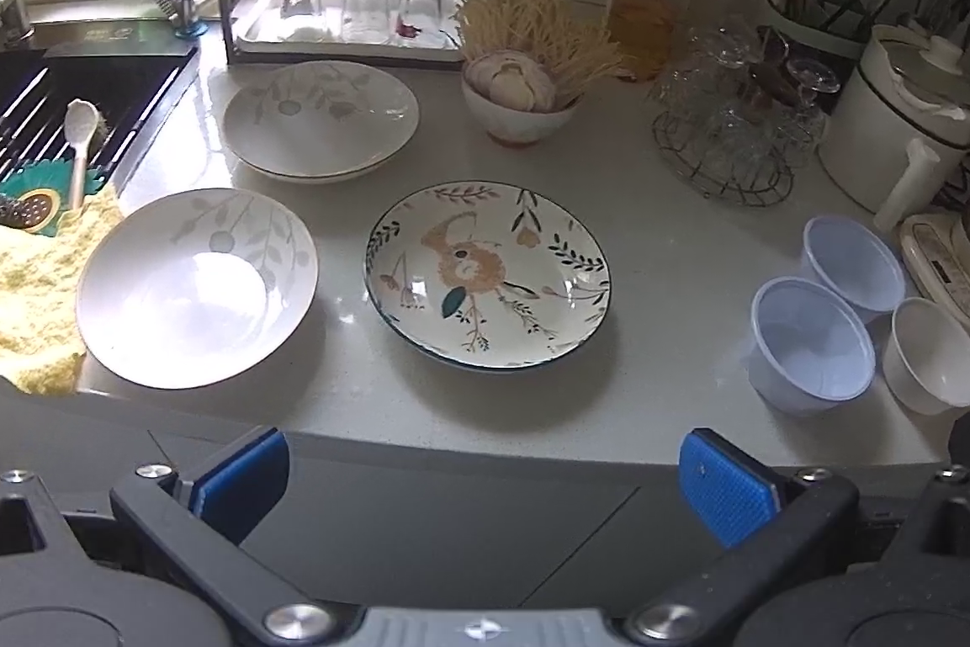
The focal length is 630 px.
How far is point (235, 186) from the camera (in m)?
0.53
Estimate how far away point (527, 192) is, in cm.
52.5
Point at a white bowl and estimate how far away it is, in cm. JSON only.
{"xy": [938, 353], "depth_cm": 49.8}
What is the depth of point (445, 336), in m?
0.45
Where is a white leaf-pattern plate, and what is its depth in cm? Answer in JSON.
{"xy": [198, 285], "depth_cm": 45.5}
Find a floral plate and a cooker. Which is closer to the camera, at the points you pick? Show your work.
Floral plate: pixel (487, 273), depth ≈ 49.5 cm
Cooker: pixel (908, 114), depth ≈ 54.8 cm
Comparison: 49.5 < 54.8
Closer to the camera: floral plate
